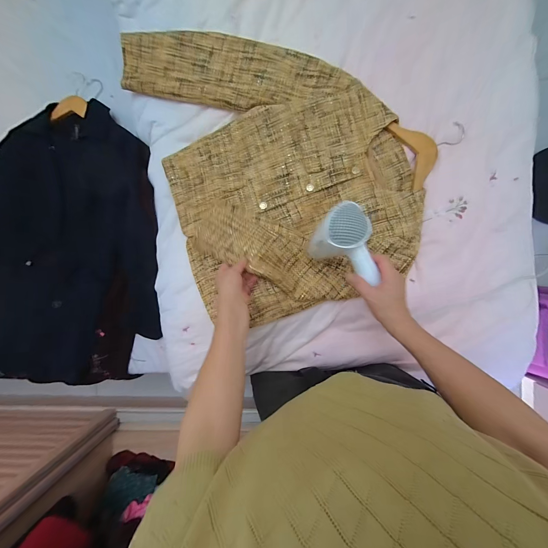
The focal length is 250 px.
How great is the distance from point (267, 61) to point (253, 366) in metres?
0.68

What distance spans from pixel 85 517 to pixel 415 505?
1.49 meters

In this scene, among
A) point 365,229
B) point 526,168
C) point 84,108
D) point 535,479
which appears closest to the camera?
point 535,479

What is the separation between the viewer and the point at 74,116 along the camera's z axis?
2.221ft

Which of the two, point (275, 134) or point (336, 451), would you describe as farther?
point (275, 134)

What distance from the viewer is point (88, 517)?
1.03 metres

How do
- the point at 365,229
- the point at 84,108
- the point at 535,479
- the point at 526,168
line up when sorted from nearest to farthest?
1. the point at 535,479
2. the point at 365,229
3. the point at 526,168
4. the point at 84,108

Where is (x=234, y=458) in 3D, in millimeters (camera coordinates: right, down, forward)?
(-37, 177, 240)

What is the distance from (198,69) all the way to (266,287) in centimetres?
50.0

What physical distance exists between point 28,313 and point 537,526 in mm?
1024

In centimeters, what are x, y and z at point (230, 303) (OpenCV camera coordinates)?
(-7.4, 5.0, 42.6)

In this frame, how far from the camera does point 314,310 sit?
59.7 cm

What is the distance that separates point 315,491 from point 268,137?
0.59 meters

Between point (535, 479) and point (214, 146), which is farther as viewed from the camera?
point (214, 146)

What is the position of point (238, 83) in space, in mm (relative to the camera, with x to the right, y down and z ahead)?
(-77, -410, 541)

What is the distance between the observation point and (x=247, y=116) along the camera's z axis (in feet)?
1.77

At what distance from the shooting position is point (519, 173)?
54.0cm

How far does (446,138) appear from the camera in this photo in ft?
1.86

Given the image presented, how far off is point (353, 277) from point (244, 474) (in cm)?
30.6

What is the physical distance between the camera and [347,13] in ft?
1.85

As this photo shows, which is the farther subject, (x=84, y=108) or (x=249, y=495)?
(x=84, y=108)

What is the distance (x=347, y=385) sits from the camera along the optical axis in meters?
0.31

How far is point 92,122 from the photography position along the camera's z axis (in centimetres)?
67.3
